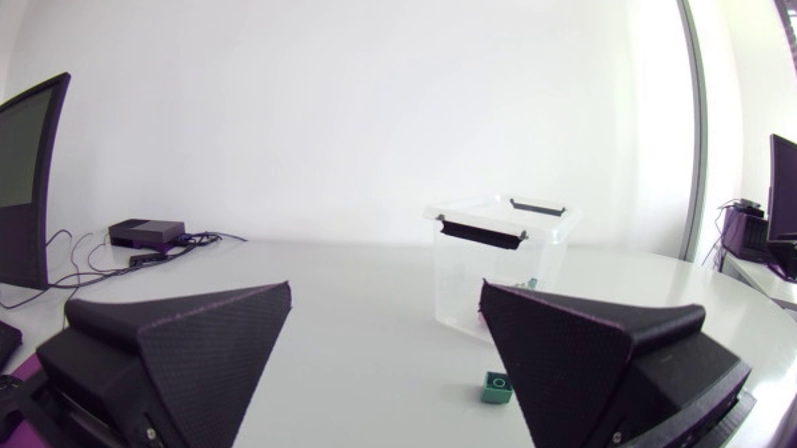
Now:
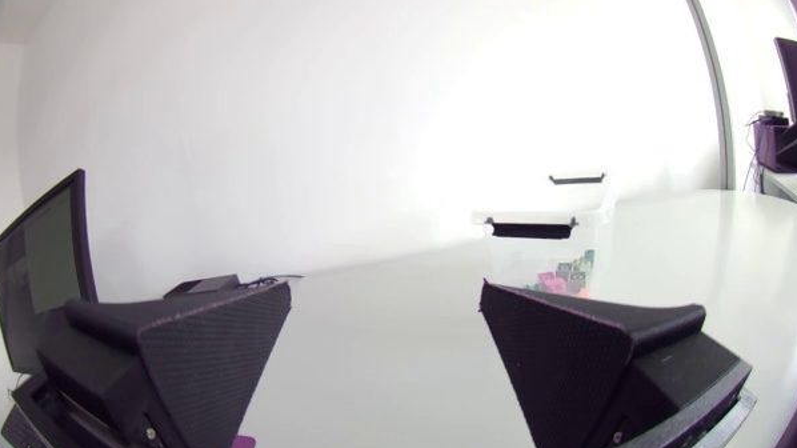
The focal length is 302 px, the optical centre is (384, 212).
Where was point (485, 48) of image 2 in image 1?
[481, 66]
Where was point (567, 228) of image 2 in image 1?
[516, 240]
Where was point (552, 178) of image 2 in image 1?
[512, 201]
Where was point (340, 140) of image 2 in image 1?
[316, 114]
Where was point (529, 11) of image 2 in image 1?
[534, 44]
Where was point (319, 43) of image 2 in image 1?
[325, 17]
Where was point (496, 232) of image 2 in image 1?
[445, 230]
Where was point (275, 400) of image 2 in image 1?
hidden
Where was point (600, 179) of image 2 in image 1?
[560, 212]
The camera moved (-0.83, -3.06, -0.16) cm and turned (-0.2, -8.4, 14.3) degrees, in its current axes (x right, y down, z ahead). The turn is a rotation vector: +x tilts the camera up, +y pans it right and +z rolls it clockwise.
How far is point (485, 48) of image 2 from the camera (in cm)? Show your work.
In image 1: (481, 66)
Lens distortion: too large to triangulate
Estimated depth ≈ 68.8 cm
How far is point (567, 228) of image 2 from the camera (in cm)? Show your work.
In image 1: (516, 240)
Lens distortion: too large to triangulate
Estimated depth ≈ 29.1 cm
